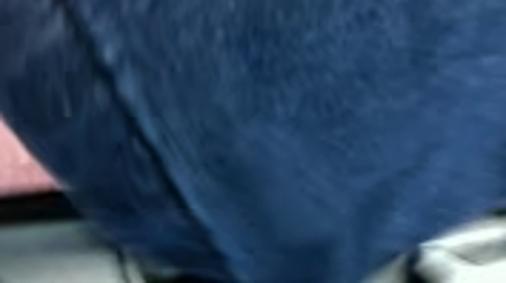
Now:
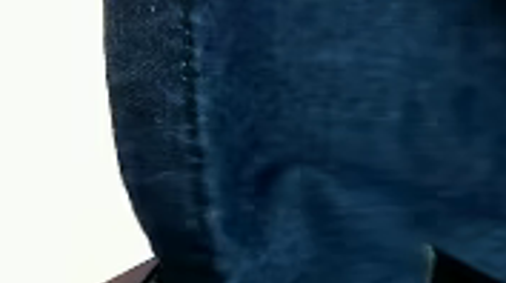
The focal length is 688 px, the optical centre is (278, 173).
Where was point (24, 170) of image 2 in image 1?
out of view
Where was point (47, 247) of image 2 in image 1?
out of view
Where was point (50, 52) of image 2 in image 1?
out of view
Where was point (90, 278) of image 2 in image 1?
out of view
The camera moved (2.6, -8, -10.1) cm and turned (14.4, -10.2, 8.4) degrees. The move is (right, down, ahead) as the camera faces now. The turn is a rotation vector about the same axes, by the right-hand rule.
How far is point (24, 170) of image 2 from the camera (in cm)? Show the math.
Same point in image 1: out of view, so can't triangulate
Estimated depth ≈ 16.6 cm
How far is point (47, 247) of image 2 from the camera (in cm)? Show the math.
Same point in image 1: out of view, so can't triangulate
Estimated depth ≈ 17.5 cm
